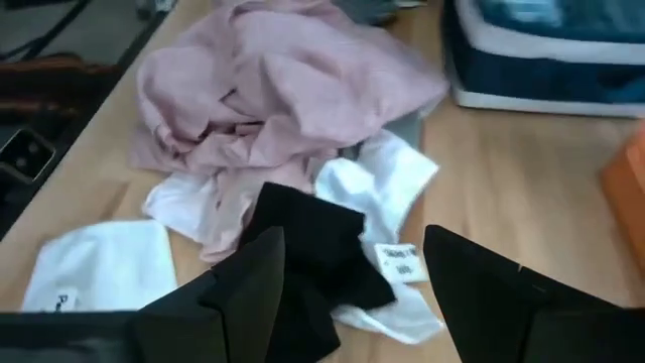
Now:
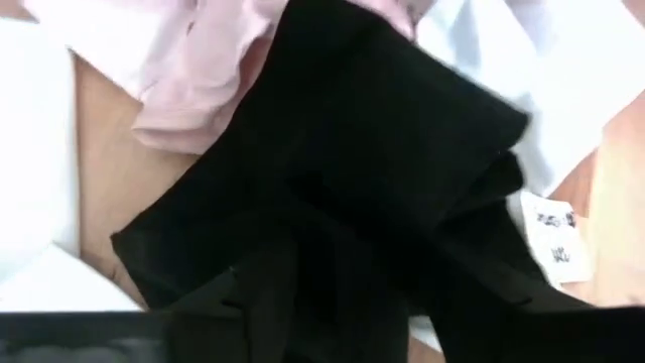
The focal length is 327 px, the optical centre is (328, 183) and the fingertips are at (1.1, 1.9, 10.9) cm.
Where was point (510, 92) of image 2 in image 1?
[361, 202]
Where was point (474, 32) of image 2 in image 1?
[340, 183]
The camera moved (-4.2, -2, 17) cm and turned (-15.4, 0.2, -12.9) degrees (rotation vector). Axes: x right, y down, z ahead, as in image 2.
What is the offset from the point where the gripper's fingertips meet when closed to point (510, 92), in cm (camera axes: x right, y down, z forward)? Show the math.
Match in image 1: (361, 202)
Lens distortion: small
Corrected for the turn = (361, 202) rotated by (15.4, -0.2, 12.9) degrees = (365, 121)
Parallax in x = 365 - 510 = -145 px
Pixels from centre = 365 - 328 = 37 px
Depth = (focal length * move right - pixels from centre * move ahead) / parallax = (327 * (-4.2) - 37 * 17) / (-145) = (-1373.4 - 629) / (-145) = -2002.4 / (-145) = 13.8 cm
Right of the camera = (x - centre x) * depth / focal length = (510 - 328) * 13.8 / 327 = 7.7 cm
Down from the camera = (y - centre y) * depth / focal length = (92 - 183) * 13.8 / 327 = -3.8 cm
Offset = (right, down, depth) - fingertips = (7.7, -3.8, 13.8) - (1.1, 1.9, 10.9) = (6.6, -5.7, 2.9) cm
Between the fingers? no
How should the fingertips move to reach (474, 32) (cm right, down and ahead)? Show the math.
Match in image 1: (340, 183)
Lens distortion: small
Corrected for the turn = (340, 183) rotated by (15.4, -0.2, 12.9) degrees = (349, 96)
Parallax in x = 349 - 474 = -125 px
Pixels from centre = 349 - 328 = 21 px
Depth = (focal length * move right - pixels from centre * move ahead) / parallax = (327 * (-4.2) - 21 * 17) / (-125) = (-1373.4 - 357) / (-125) = -1730.4 / (-125) = 13.8 cm
Right of the camera = (x - centre x) * depth / focal length = (474 - 328) * 13.8 / 327 = 6.2 cm
Down from the camera = (y - centre y) * depth / focal length = (32 - 183) * 13.8 / 327 = -6.4 cm
Offset = (right, down, depth) - fingertips = (6.2, -6.4, 13.8) - (1.1, 1.9, 10.9) = (5.1, -8.3, 2.9) cm
Between the fingers? no
